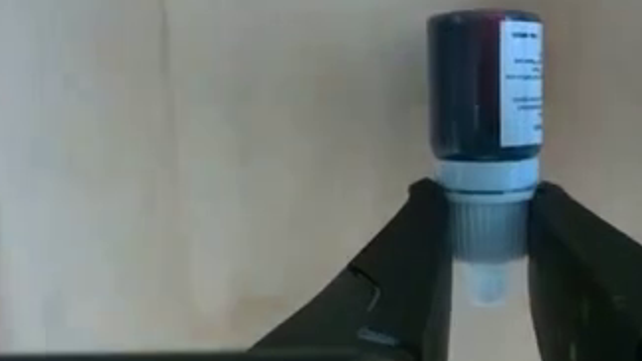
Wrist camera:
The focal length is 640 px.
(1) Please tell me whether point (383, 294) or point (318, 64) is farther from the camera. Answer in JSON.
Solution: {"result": "point (318, 64)"}
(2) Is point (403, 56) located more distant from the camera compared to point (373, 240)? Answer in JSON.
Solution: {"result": true}
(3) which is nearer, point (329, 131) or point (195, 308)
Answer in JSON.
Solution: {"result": "point (329, 131)"}
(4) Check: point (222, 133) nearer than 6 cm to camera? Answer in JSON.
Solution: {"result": false}
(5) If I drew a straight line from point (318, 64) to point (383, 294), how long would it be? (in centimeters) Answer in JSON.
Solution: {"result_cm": 6.5}
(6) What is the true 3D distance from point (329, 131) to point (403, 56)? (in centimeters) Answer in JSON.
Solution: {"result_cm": 2.1}
